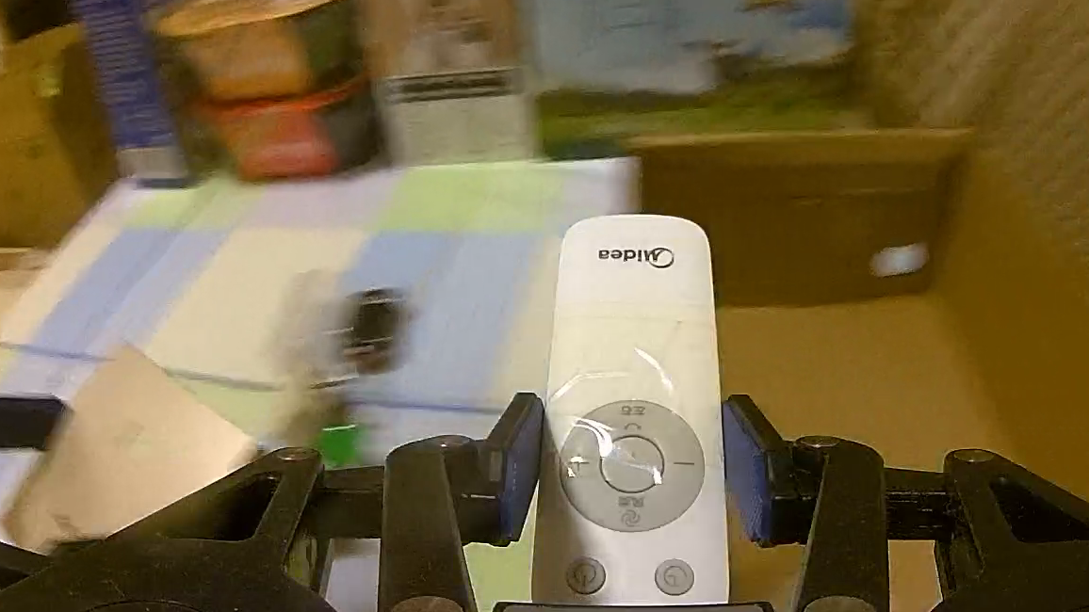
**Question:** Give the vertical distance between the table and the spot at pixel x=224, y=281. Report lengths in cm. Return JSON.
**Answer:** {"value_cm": 0.0}

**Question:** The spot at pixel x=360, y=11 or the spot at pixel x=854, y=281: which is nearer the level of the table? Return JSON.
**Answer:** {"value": "spot at pixel x=854, y=281"}

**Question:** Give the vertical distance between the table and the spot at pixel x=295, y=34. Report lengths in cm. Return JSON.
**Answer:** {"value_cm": 15.1}

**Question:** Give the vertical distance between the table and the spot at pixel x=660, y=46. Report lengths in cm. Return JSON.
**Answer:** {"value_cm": 10.8}

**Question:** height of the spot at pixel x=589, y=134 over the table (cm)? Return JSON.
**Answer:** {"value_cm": 2.7}

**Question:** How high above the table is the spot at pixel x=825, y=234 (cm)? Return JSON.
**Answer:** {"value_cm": 6.5}

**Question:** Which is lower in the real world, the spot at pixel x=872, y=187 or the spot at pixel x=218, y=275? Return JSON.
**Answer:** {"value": "spot at pixel x=218, y=275"}

